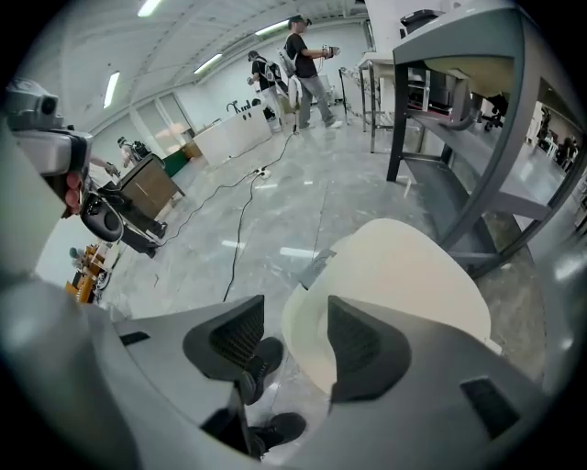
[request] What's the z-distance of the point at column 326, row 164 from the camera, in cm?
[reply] Its depth is about 107.5 cm.
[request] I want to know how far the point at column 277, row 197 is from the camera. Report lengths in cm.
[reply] Depth: 97.6 cm.
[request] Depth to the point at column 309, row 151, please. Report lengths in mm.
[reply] Looks like 1320 mm.
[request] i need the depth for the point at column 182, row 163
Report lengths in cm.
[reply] The depth is 338.9 cm.
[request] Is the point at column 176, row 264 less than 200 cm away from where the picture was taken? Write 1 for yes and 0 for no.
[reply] 1
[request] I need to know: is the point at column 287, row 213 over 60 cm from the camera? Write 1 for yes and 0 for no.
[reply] 1
